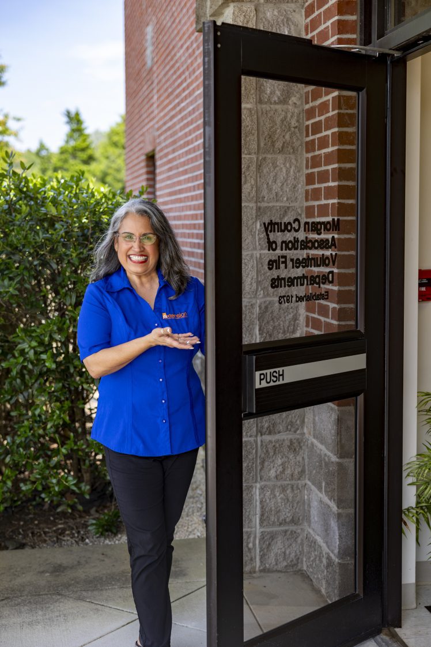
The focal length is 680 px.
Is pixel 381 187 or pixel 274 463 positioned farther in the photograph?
pixel 274 463

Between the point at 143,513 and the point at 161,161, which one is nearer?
the point at 143,513

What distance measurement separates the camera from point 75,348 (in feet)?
14.7

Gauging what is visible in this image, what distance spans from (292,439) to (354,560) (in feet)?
2.40

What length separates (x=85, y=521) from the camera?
4656 mm

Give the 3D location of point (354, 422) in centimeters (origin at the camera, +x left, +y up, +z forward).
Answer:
(-63, -45, 307)

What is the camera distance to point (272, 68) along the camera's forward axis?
2.50 meters

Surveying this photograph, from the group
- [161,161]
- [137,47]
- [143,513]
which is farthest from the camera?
[137,47]

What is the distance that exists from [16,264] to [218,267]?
7.42 ft

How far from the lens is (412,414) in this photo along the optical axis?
3324 millimetres

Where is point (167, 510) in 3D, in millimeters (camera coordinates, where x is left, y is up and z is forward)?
(200, -779, 2842)

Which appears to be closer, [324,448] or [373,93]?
[373,93]

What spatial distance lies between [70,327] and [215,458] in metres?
2.14

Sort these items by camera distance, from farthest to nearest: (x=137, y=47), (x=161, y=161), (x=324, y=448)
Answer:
(x=137, y=47), (x=161, y=161), (x=324, y=448)

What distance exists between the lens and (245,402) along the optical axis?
2.59 meters

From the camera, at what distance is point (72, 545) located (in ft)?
14.4

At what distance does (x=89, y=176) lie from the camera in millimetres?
4996

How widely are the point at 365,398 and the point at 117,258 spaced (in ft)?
4.06

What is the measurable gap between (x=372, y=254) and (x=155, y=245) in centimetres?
95

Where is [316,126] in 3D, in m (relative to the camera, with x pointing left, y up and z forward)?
(-0.49, 0.96, 3.33)

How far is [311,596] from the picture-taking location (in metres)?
3.50

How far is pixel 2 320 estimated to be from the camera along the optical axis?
4.39m

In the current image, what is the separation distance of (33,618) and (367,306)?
7.28 feet
